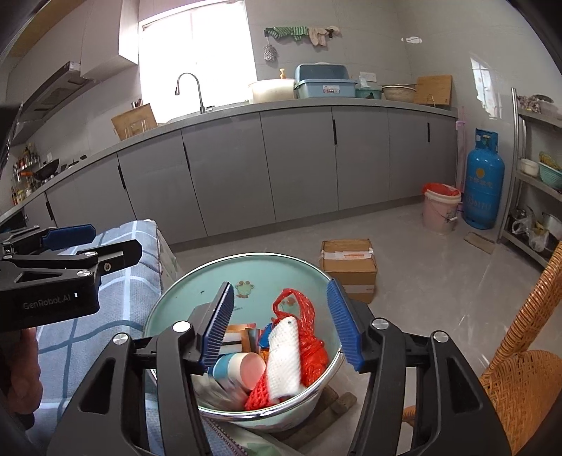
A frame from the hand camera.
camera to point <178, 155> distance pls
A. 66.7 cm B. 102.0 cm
B
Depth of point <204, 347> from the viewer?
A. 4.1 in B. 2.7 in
B
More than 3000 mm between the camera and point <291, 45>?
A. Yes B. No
B
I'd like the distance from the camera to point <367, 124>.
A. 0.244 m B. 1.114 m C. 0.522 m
B
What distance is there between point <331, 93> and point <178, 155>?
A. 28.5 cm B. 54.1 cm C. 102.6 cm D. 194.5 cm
C
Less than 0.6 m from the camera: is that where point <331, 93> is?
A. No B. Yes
A
